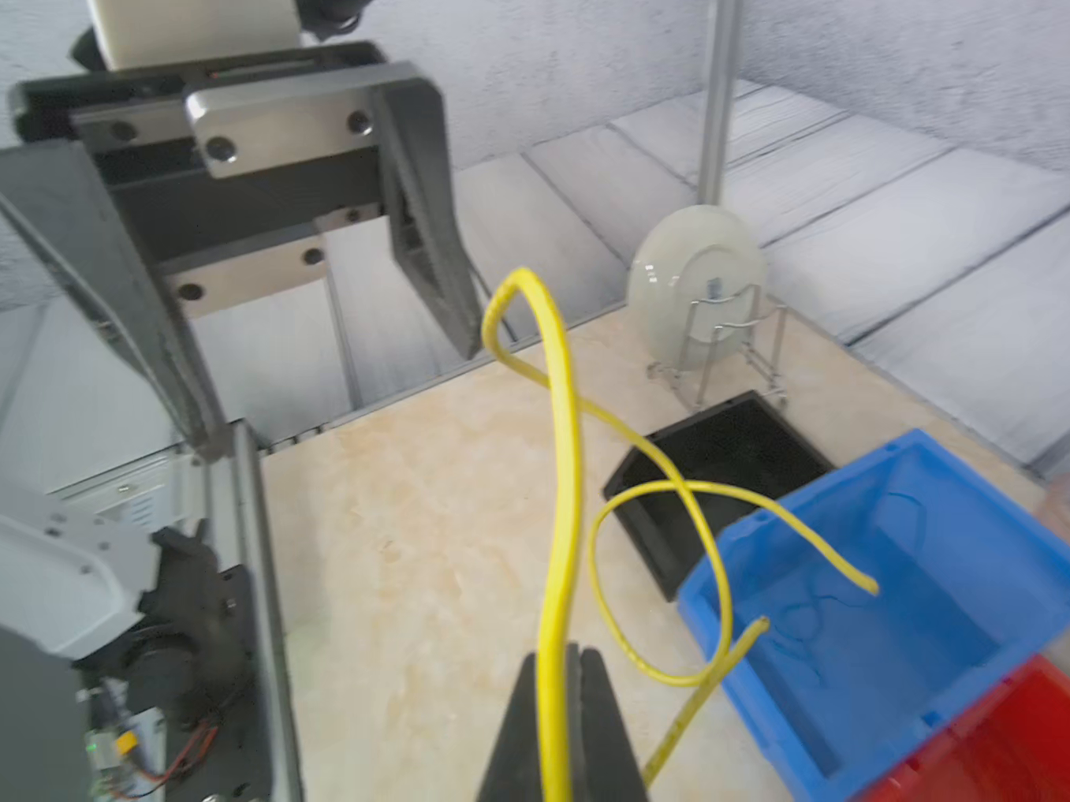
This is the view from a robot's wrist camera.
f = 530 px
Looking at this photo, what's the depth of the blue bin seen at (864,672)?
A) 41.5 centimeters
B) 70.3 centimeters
A
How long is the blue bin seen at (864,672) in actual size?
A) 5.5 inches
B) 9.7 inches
B
